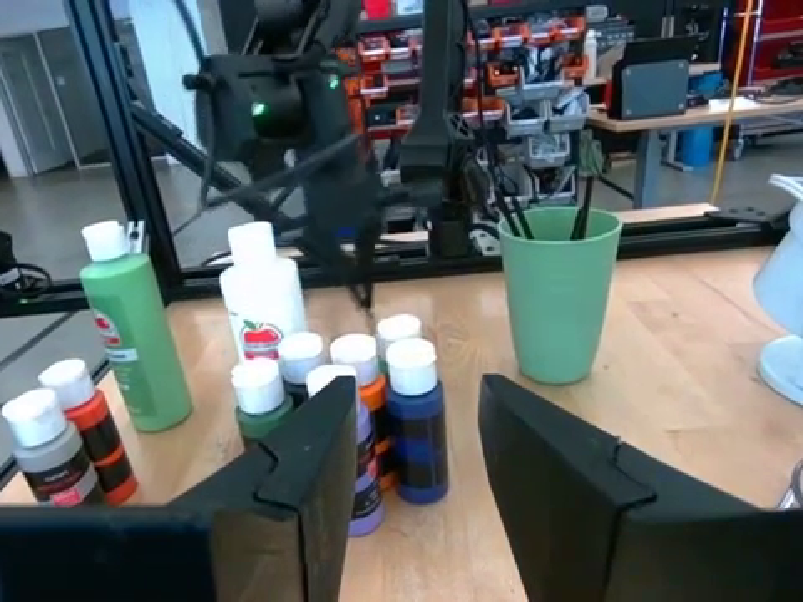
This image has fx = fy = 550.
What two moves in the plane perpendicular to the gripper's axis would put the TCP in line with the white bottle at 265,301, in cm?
7.0 left / 5.7 down
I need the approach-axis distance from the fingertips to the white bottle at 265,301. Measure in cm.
21.0
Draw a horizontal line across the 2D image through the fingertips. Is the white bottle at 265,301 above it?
yes
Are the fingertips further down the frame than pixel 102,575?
no
